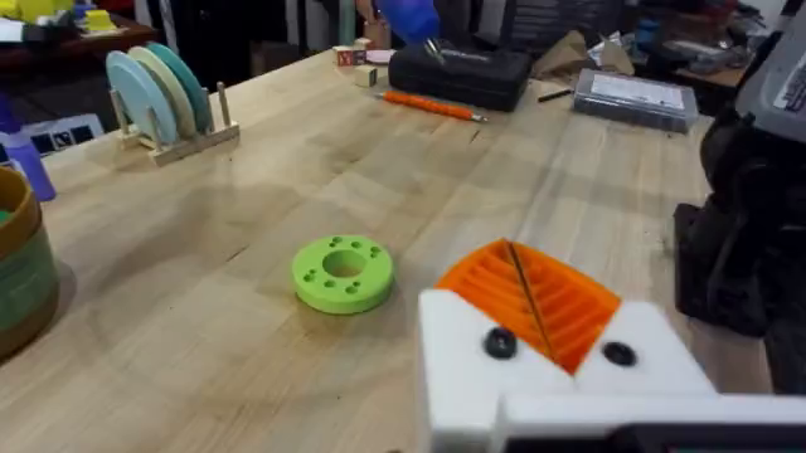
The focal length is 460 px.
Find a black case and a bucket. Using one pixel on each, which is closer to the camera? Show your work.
Black case: pixel (482, 77), depth ~ 76.5 cm
Bucket: pixel (29, 277), depth ~ 31.8 cm
Depths: 31.8 < 76.5
Answer: bucket
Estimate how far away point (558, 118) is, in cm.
77.9
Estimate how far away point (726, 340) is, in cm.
39.1
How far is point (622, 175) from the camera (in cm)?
62.4
